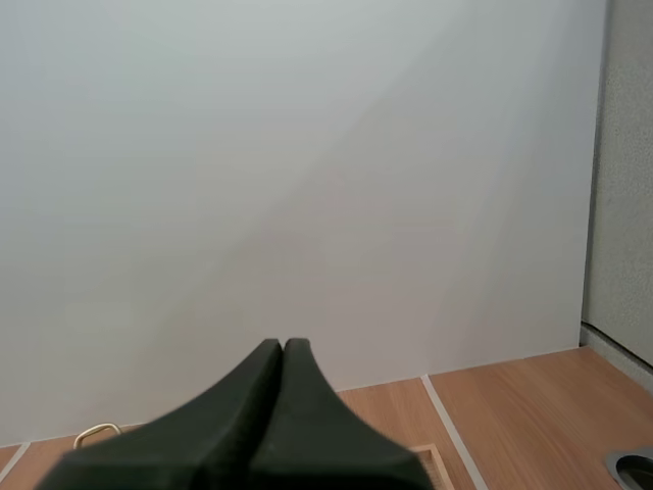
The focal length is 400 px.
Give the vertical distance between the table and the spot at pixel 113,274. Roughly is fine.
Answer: Measured up from the table, the spot at pixel 113,274 is at 25 centimetres.
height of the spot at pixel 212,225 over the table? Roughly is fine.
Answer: Relative to the table, the height of the spot at pixel 212,225 is 30 centimetres.
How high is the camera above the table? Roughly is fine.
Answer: The lens's height over the table is 42 centimetres.
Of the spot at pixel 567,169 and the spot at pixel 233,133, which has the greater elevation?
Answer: Of the spot at pixel 567,169 and the spot at pixel 233,133, the spot at pixel 233,133 is higher.
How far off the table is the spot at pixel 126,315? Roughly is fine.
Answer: The spot at pixel 126,315 is 19 centimetres above the table.
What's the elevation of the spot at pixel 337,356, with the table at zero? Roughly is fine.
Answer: Measured up from the table, the spot at pixel 337,356 is at 7 centimetres.
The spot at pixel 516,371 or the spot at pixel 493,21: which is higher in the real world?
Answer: The one that's higher is the spot at pixel 493,21.
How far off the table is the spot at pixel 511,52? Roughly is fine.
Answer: Measured up from the table, the spot at pixel 511,52 is at 45 centimetres.
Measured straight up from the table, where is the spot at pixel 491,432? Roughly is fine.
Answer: Measured up from the table, the spot at pixel 491,432 is at 0 centimetres.
